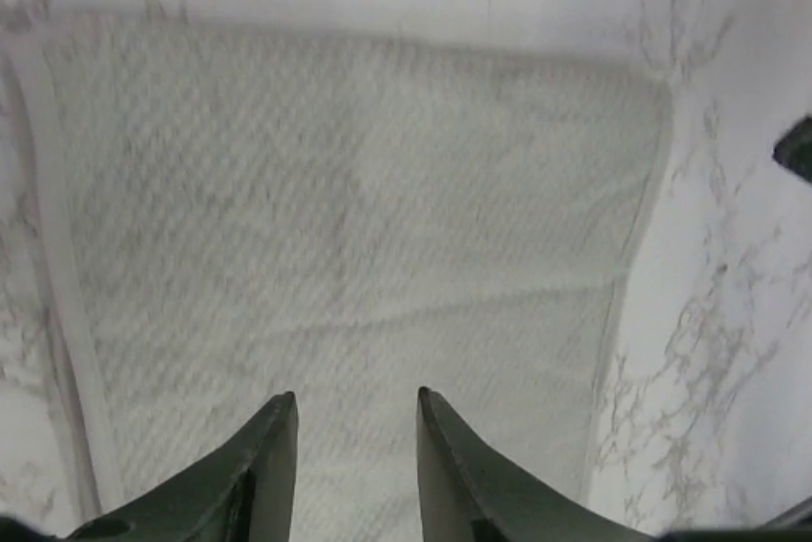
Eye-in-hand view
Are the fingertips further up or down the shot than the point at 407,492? up
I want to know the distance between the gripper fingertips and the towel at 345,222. 9.3 cm
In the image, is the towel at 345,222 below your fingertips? no
